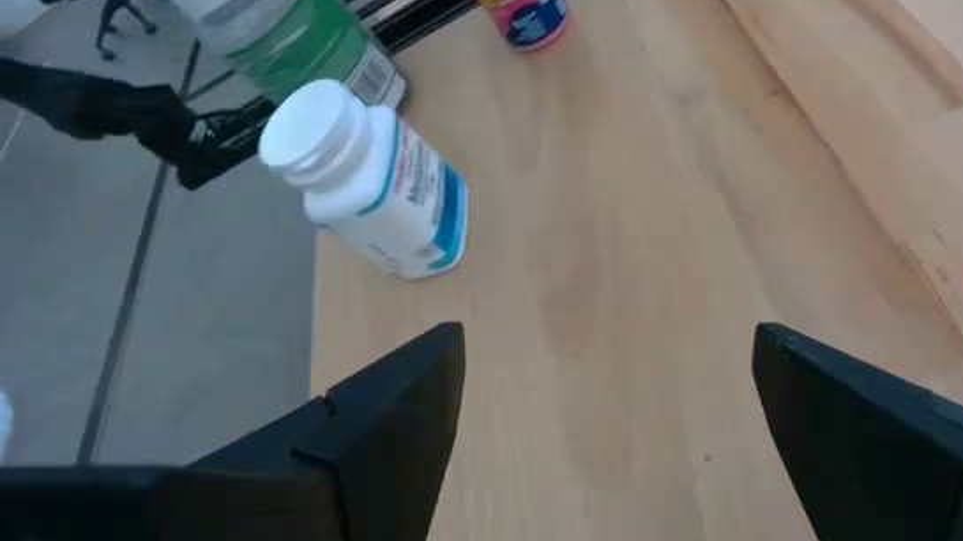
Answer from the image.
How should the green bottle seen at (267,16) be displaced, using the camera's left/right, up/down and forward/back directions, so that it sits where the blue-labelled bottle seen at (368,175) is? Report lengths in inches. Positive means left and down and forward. [-2.0, 2.7, -1.1]
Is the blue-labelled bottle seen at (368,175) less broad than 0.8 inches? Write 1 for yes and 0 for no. 0
